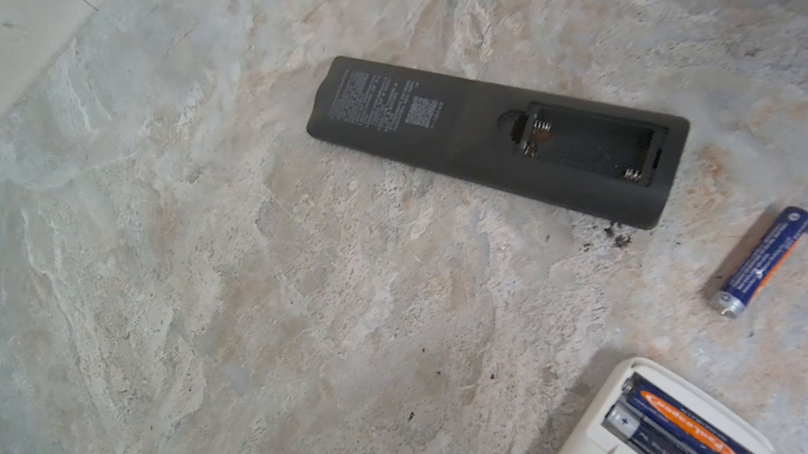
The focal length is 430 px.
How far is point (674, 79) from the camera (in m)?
0.187
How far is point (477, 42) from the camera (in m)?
0.223
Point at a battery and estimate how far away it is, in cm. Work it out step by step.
Position in the image: (792, 223)
Edges: (720, 312), (804, 210)
Span in the image = sqrt((804 - 720)**2 + (312 - 210)**2) = 132 px
Real span ~ 4.5 cm
Depth = focal length * real span / span in the image = 430 * 4.5 / 132 = 14.7 cm
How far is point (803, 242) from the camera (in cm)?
16.0
